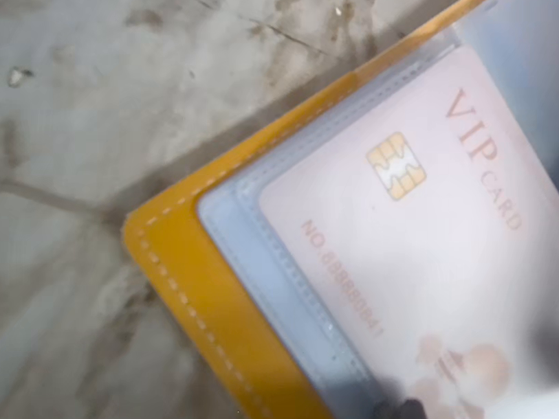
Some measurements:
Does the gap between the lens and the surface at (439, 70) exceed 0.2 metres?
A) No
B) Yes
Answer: A) No
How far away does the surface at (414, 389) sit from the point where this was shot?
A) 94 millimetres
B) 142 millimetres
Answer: A) 94 millimetres
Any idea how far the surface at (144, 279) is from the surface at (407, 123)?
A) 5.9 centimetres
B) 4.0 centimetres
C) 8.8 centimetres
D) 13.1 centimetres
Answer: A) 5.9 centimetres
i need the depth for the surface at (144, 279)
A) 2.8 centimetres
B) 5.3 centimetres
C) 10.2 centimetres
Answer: C) 10.2 centimetres
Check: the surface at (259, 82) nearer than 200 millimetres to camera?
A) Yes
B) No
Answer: A) Yes
